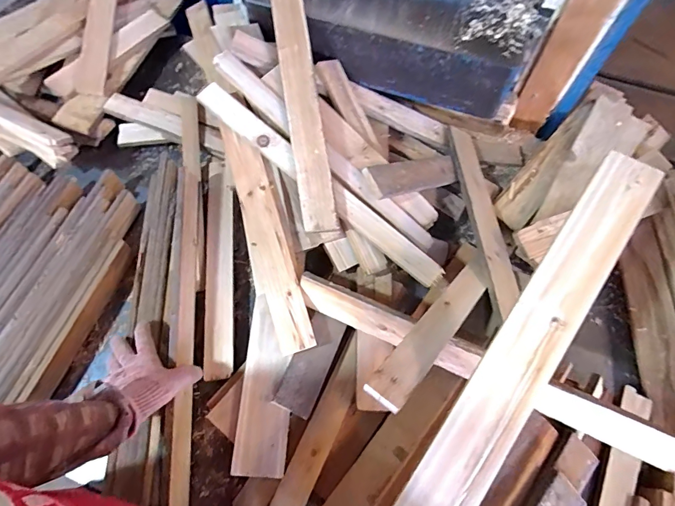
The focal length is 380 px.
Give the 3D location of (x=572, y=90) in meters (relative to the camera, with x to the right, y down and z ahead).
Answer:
(0.513, -0.356, 0.841)

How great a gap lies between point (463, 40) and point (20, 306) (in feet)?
2.942

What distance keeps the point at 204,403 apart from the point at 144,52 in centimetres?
84.8

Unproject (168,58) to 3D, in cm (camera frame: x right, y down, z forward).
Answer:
(-44.0, -50.7, 100.2)

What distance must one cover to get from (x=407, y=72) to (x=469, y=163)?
231mm

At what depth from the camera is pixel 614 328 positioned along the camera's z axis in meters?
0.728

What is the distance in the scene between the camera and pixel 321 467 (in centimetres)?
58.9

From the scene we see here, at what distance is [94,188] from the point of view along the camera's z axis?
78.0 cm

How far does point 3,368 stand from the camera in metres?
0.620

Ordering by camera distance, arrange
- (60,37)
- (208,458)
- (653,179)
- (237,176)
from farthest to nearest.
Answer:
(60,37)
(237,176)
(208,458)
(653,179)

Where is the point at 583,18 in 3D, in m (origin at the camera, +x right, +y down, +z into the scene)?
(0.443, -0.423, 0.694)

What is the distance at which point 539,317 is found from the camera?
0.464 m

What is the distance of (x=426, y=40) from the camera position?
2.251 ft

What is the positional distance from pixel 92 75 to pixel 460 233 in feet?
2.908

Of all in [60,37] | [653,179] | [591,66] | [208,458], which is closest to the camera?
[653,179]

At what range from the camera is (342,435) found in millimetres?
625

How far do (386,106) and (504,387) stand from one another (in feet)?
1.942

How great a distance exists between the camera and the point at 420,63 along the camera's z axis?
711 mm

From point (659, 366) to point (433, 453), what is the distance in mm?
510

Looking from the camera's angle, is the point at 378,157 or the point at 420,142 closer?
the point at 378,157

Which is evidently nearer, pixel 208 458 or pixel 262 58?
pixel 208 458

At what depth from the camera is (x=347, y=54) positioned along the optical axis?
0.732 metres

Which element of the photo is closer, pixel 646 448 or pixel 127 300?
pixel 646 448
